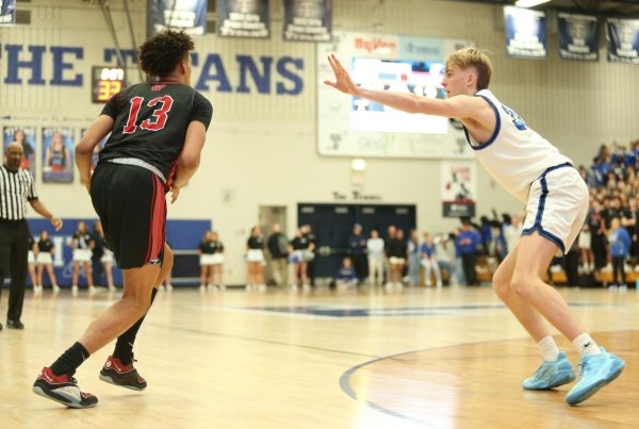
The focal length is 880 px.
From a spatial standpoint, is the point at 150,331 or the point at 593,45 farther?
the point at 593,45

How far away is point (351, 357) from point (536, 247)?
2.31 metres

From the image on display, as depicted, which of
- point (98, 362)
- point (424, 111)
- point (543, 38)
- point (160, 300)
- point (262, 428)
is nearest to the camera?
point (262, 428)

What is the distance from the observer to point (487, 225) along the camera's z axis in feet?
88.0

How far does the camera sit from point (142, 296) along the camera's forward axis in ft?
14.5

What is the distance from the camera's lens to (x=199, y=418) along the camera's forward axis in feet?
13.2

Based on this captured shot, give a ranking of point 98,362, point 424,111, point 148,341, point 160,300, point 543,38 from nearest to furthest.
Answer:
point 424,111, point 98,362, point 148,341, point 160,300, point 543,38

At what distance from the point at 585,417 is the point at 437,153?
2416 centimetres

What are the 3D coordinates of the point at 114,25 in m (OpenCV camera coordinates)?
(-5.91, -5.47, 25.25)

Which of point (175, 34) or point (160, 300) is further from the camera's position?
point (160, 300)

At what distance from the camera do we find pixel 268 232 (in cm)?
2706

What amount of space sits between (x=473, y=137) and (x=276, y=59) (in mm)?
22052

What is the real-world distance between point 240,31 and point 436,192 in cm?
1000

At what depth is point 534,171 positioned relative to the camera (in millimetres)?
4844

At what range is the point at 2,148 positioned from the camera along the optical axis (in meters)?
24.3

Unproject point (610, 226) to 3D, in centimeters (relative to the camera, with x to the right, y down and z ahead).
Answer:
(749, 30, 2252)

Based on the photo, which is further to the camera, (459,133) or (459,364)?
(459,133)

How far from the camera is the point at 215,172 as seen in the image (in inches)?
1028

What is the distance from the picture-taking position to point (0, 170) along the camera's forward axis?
351 inches

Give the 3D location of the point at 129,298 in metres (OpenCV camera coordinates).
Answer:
(-0.96, 0.43, 4.43)

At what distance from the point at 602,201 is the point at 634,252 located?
2.30 m

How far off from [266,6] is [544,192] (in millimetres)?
17103

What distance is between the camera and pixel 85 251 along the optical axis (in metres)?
23.3
